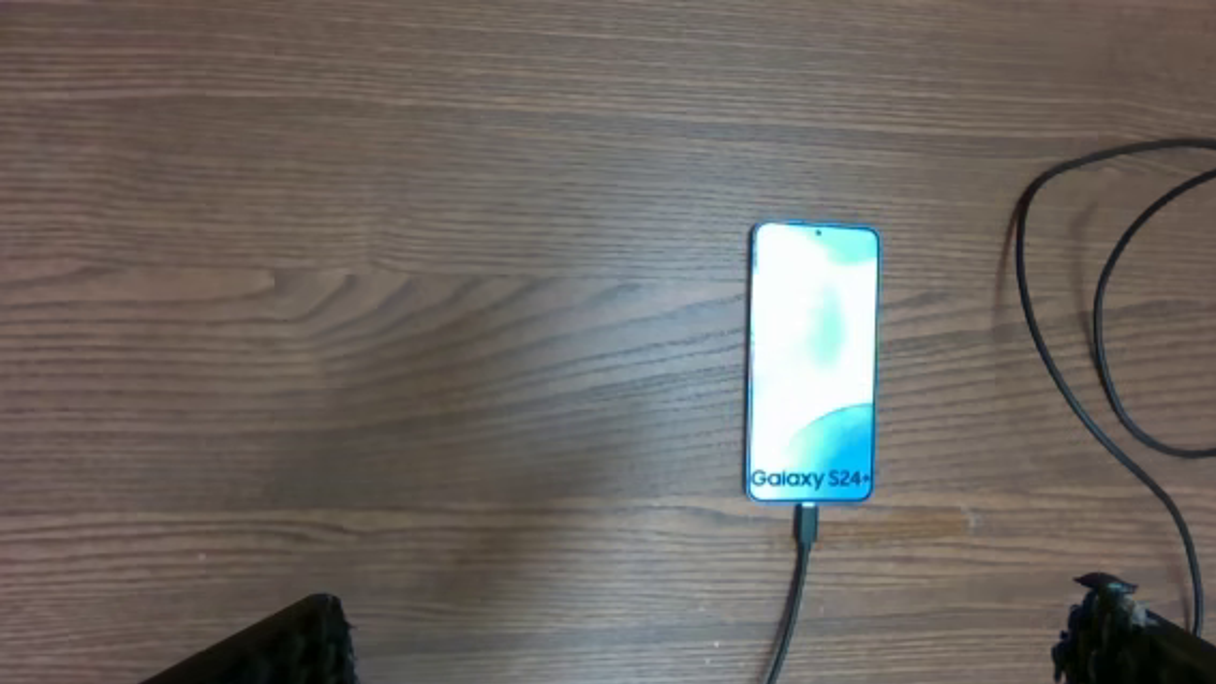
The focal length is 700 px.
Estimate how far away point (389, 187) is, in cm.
36.3
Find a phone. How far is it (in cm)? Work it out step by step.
Position in the image: (818, 260)
Edges: (809, 499), (816, 223)
Size in the image = √((816 − 809)² + (499 − 223)²) = 276 px
True size ≈ 15.7 cm
Depth = focal length × true size ÷ size in the image = 700 × 15.7 ÷ 276 = 39.8 cm
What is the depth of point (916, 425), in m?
0.416
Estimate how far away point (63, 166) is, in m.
0.337
